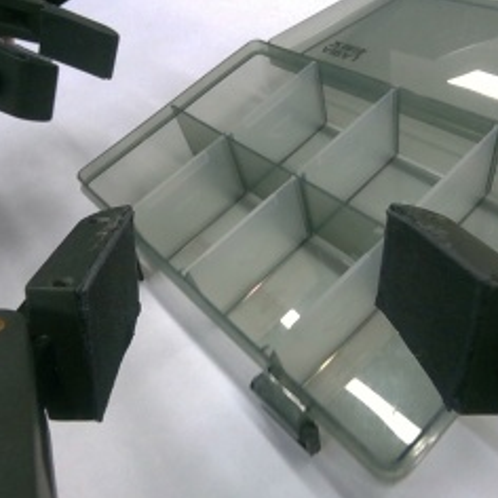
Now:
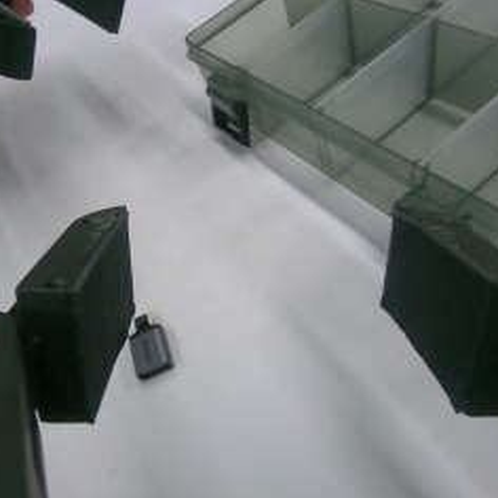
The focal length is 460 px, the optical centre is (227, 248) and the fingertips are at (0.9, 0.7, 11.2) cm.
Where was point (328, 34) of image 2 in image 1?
[212, 173]
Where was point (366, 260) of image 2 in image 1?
[239, 413]
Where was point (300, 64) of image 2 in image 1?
[188, 201]
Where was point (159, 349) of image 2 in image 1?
out of view
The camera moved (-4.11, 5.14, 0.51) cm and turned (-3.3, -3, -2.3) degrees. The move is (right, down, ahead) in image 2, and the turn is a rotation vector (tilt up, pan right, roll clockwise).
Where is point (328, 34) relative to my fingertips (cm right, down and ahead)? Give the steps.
In image 1: (212, 173)
Lens distortion: small
Corrected for the turn = (212, 173) rotated by (3.3, 3, 2.3) degrees = (240, 145)
Disparity in y = 145 − 34 = 111 px
Pixels from centre = 145 − 248 = -103 px
Depth = (focal length × move down − pixels from centre × move ahead) ÷ disparity = (460 × 5.14 − (-103) × 0.51) ÷ 111 = (2364.4 − (-52.53)) ÷ 111 = 2416.93 ÷ 111 = 21.8 cm
Right of the camera = (x − centre x) × depth ÷ focal length = (328 − 227) × 21.8 ÷ 460 = 4.8 cm
Down from the camera = (y − centre y) × depth ÷ focal length = (34 − 248) × 21.8 ÷ 460 = -10.1 cm
Offset = (right, down, depth) − fingertips = (4.8, -10.1, 21.8) − (0.9, 0.7, 11.2) = (3.9, -10.8, 10.6) cm
Between the fingers? no
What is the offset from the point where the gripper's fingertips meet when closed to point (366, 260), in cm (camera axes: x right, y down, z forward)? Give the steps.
In image 1: (239, 413)
Lens distortion: small
Corrected for the turn = (239, 413) rotated by (3.3, 3, 2.3) degrees = (257, 385)
Disparity in y = 385 − 260 = 125 px
Pixels from centre = 385 − 248 = 137 px
Depth = (focal length × move down − pixels from centre × move ahead) ÷ disparity = (460 × 5.14 − 137 × 0.51) ÷ 125 = (2364.4 − 69.87) ÷ 125 = 2294.53 ÷ 125 = 18.4 cm
Right of the camera = (x − centre x) × depth ÷ focal length = (366 − 227) × 18.4 ÷ 460 = 5.6 cm
Down from the camera = (y − centre y) × depth ÷ focal length = (260 − 248) × 18.4 ÷ 460 = 0.5 cm
Offset = (right, down, depth) − fingertips = (5.6, 0.5, 18.4) − (0.9, 0.7, 11.2) = (4.7, -0.2, 7.2) cm
Between the fingers? no
